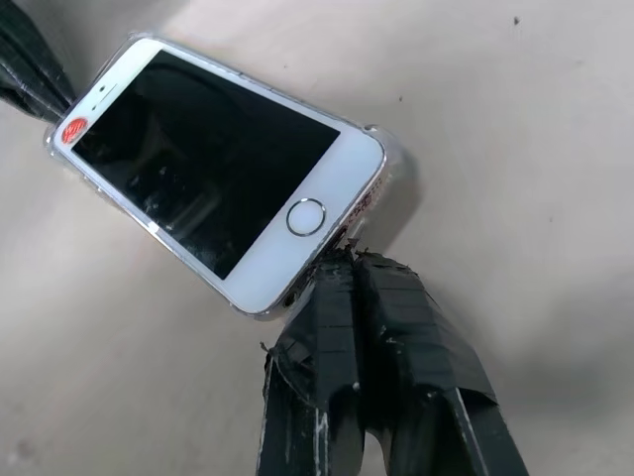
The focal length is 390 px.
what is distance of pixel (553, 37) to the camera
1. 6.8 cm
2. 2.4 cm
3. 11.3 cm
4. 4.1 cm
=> 3
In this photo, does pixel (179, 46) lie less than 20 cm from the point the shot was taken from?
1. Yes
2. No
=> 1
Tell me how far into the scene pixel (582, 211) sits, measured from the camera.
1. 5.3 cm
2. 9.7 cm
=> 2
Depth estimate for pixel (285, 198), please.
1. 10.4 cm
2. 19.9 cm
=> 1
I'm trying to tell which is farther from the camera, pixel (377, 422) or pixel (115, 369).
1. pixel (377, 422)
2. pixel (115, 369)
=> 2
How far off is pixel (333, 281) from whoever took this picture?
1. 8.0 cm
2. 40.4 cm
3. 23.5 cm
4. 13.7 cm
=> 1
